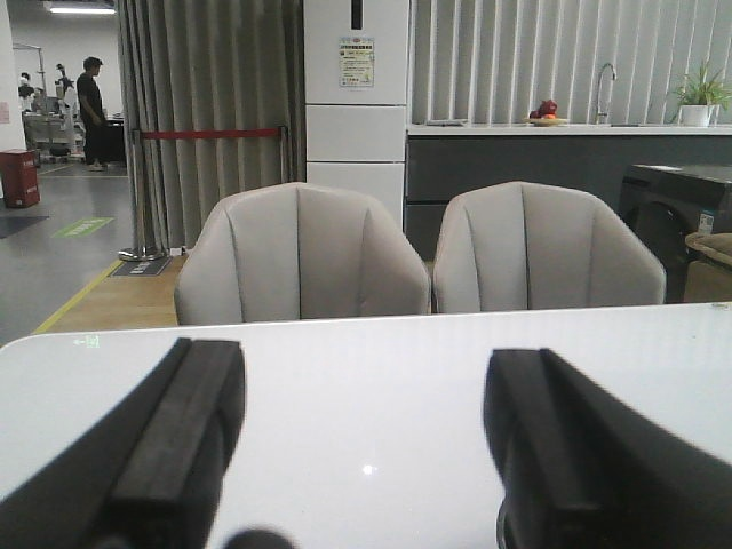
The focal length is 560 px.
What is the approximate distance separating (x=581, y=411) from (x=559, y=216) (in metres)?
1.201

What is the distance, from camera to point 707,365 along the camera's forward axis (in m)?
0.749

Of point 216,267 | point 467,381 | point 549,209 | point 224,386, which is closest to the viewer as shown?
point 224,386

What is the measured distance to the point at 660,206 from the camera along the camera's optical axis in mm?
2089

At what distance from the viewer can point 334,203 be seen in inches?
46.01

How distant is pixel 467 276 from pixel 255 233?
438 millimetres

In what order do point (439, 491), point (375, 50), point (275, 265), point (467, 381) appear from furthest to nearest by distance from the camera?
1. point (375, 50)
2. point (275, 265)
3. point (467, 381)
4. point (439, 491)

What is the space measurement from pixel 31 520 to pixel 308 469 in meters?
0.498

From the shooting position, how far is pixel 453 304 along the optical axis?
110.7 centimetres

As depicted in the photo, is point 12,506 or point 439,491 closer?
point 12,506

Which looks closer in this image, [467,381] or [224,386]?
[224,386]

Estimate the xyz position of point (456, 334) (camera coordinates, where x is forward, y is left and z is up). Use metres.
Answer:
(0.837, -0.134, -0.127)

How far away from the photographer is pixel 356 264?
1141 millimetres

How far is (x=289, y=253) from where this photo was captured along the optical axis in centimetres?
114.9

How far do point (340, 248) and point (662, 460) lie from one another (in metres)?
1.078

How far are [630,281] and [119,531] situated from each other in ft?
3.996

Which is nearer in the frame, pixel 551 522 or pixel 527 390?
pixel 551 522

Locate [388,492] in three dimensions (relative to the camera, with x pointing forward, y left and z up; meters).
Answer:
(0.500, -0.019, -0.215)

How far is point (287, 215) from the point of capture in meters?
1.152

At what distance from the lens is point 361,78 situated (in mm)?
3052

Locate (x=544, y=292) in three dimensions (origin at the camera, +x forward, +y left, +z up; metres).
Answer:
(1.224, -0.388, -0.094)

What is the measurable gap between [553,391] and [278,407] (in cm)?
57.7

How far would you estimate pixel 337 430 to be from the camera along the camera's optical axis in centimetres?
59.3
